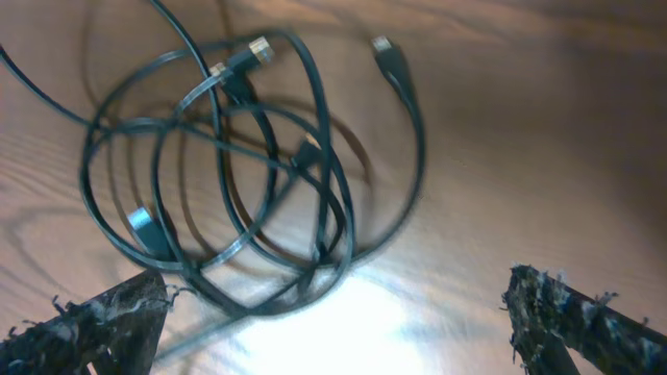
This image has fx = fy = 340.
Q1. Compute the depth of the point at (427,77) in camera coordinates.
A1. 9 inches.

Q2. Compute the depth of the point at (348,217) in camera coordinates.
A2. 9 inches.

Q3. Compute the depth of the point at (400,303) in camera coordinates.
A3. 9 inches.

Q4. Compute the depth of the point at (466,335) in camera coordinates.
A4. 8 inches.

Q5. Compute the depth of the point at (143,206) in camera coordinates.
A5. 11 inches.

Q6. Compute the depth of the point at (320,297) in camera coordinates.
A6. 9 inches.

